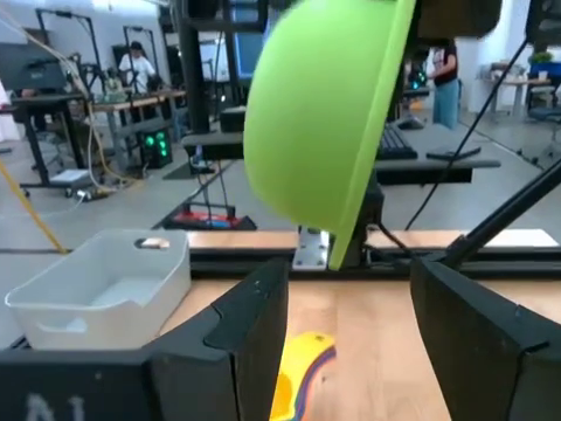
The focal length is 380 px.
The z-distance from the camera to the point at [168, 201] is 366 cm.
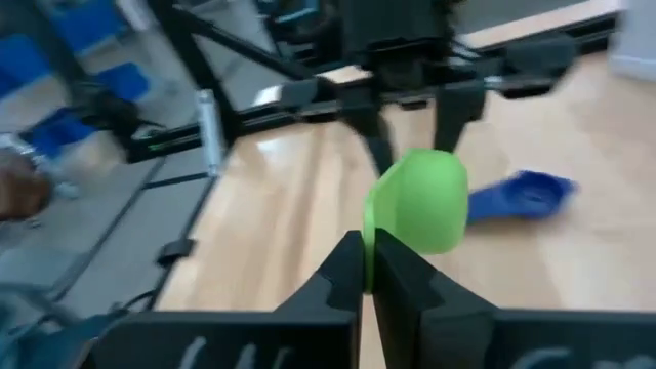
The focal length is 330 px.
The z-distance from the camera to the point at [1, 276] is 200 cm.
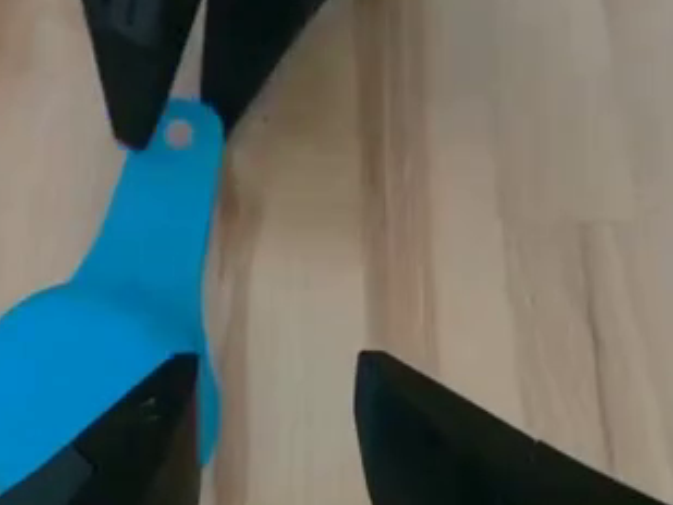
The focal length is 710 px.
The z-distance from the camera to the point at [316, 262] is 23 cm.
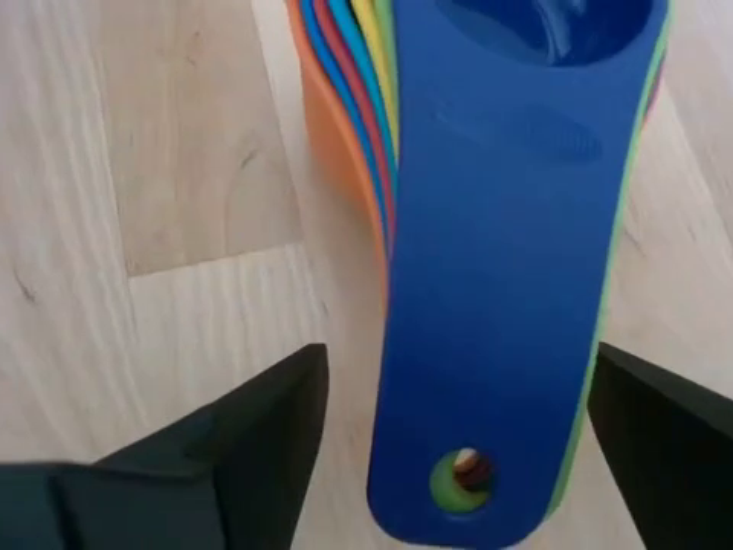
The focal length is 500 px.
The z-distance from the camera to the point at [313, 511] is 12 cm.
